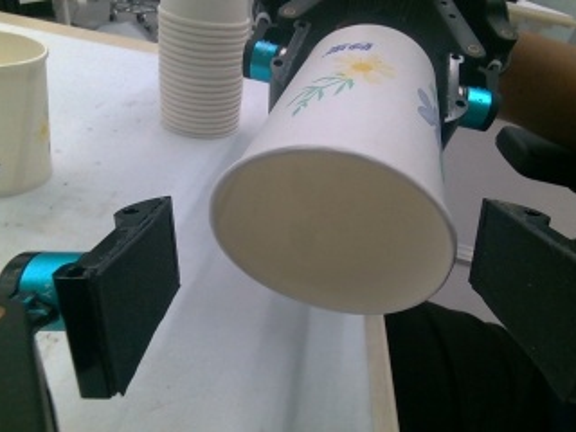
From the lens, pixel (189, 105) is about 32.3 centimeters away.
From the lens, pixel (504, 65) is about 17.0 centimeters away.
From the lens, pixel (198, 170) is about 30.1 centimeters away.
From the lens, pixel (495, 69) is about 15.9 centimeters away.
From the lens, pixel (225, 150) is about 33.3 centimeters away.
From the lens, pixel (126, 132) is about 32.9 centimeters away.
